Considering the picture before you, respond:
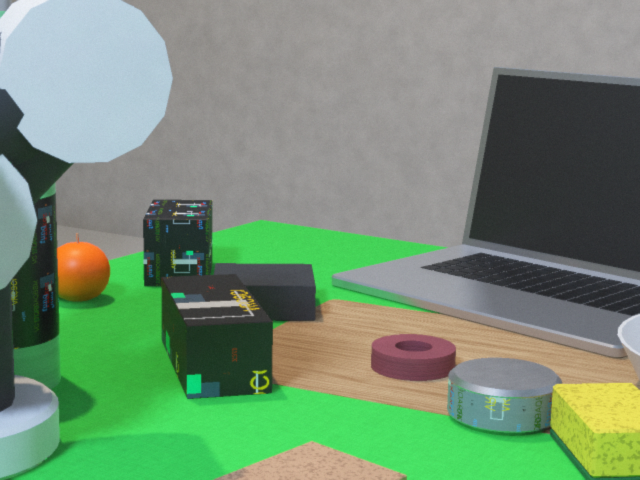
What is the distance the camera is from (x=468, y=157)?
394.7 centimetres

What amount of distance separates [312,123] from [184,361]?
3.30 meters

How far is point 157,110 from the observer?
30.51 inches

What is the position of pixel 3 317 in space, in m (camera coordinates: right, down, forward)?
(-0.211, 0.052, 0.806)

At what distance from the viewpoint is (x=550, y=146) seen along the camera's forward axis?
1.39 meters

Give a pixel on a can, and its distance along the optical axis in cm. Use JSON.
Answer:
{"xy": [502, 396], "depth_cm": 87.2}

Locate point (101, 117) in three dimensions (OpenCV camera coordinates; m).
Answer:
(-0.138, -0.077, 0.764)

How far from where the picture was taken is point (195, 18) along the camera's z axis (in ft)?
14.38

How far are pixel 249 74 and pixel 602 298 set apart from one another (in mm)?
3200

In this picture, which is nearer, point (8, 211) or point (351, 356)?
point (8, 211)

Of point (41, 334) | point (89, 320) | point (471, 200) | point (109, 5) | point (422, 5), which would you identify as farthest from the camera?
point (422, 5)

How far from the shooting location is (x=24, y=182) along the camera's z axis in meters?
0.76

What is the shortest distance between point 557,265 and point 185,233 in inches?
16.57

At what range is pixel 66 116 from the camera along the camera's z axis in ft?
2.48

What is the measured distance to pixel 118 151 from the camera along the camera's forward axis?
2.533 feet

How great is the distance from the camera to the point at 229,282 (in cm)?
106.7

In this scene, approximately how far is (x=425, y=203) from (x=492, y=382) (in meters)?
3.18

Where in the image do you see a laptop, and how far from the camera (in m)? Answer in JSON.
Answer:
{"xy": [540, 217], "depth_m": 1.394}

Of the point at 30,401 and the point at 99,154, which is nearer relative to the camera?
the point at 99,154
